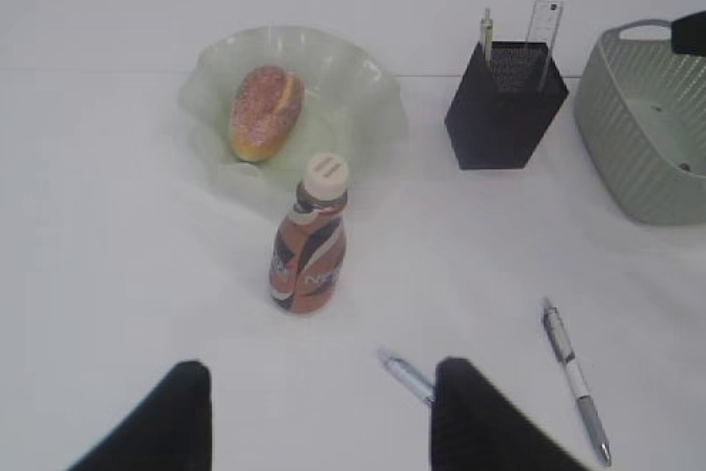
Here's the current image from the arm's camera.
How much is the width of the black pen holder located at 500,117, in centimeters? 9.5 centimeters
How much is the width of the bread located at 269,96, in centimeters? 5.9 centimeters
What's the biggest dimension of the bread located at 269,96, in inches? 3.9 inches
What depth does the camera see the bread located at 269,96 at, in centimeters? 65.9 centimeters
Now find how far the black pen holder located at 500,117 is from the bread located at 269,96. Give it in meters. 0.217 meters
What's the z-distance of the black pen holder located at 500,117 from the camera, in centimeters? 65.7 centimeters
